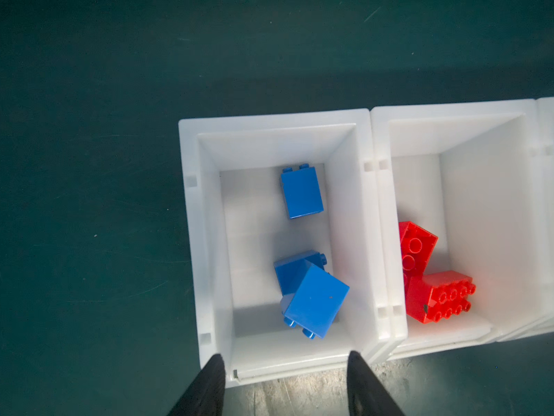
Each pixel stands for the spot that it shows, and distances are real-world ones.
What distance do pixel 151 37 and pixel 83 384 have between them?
0.30 m

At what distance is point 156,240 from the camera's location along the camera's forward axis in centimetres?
21.8

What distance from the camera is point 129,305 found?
0.697 ft

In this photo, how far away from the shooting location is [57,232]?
0.702 ft

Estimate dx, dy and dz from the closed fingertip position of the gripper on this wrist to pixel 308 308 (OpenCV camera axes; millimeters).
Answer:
(19, 9, 66)

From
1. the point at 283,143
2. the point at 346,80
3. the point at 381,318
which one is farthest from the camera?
the point at 346,80

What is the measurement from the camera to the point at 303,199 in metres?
0.21

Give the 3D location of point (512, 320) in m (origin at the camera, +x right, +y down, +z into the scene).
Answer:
(0.189, 0.083, 0.173)

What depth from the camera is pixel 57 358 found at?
206 mm

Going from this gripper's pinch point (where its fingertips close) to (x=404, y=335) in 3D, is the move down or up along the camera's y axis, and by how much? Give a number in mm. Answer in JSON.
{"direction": "down", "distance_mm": 22}

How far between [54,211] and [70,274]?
5.4 centimetres

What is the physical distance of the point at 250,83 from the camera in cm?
23.1

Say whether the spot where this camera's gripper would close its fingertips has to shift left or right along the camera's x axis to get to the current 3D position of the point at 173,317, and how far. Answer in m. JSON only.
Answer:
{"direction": "left", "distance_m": 0.097}

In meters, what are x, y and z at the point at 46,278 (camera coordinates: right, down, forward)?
(-0.204, 0.058, 0.211)

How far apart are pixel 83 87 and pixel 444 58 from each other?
0.35 m

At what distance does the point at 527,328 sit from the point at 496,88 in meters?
0.22

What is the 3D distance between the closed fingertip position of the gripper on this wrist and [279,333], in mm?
129

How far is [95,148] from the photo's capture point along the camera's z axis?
221 millimetres

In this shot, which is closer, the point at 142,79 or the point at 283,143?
the point at 283,143

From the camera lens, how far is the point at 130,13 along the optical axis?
9.05 inches

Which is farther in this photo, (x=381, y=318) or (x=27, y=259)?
(x=27, y=259)

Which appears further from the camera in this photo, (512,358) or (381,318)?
(512,358)

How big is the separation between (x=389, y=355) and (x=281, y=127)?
0.17 m

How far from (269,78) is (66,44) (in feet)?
0.60

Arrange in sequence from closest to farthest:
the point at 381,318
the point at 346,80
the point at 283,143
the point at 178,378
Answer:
1. the point at 381,318
2. the point at 283,143
3. the point at 178,378
4. the point at 346,80

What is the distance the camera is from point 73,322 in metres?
0.21

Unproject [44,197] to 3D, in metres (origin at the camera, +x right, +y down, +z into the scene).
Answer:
(-0.206, -0.009, 0.216)
